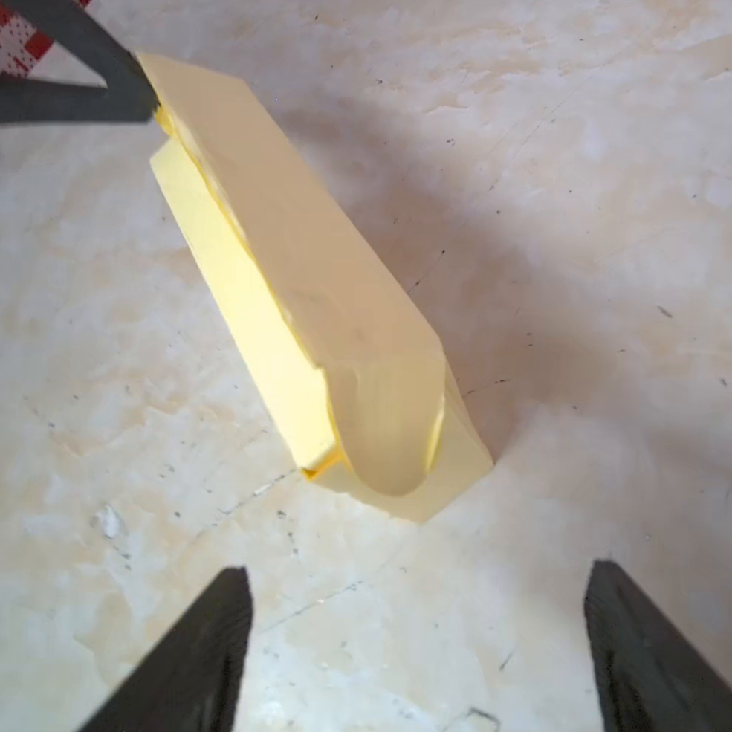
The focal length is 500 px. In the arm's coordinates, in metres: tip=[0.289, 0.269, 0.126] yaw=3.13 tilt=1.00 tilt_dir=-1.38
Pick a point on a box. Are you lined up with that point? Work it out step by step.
Box: pixel (307, 281)
Going straight down, the gripper lands at: (499, 602)
Error right in the picture ~ -0.028 m
Error up in the picture ~ 0.071 m
Picture right, in the arm's axes = (cos(yaw), sin(yaw)) = (cos(3.13), sin(3.13)) = (-1.000, 0.012)
Picture up, in the arm's axes = (-sin(yaw), cos(yaw)) = (-0.012, -1.000)
Move = error right * picture right + error up * picture up = -0.028 * (-1.000, 0.012) + 0.071 * (-0.012, -1.000) = (0.027, -0.071) m
New position = tip + move = (0.289, 0.269) + (0.027, -0.071) = (0.316, 0.198) m
Length of the move = sqrt(0.027**2 + (-0.071)**2) = 0.076 m
Lined up (within 0.02 m)? 0.076 >= 0.02, so no
